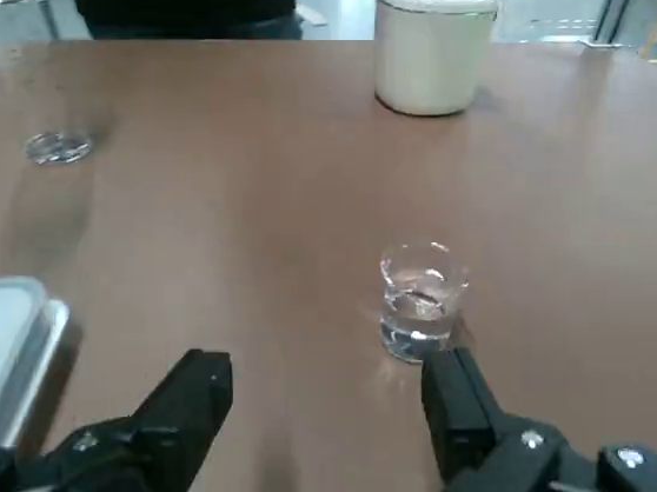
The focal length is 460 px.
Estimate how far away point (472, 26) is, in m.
0.493
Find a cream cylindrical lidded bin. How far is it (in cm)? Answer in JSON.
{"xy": [433, 44], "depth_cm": 49.8}
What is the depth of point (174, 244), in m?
0.348
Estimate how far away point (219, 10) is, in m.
0.755
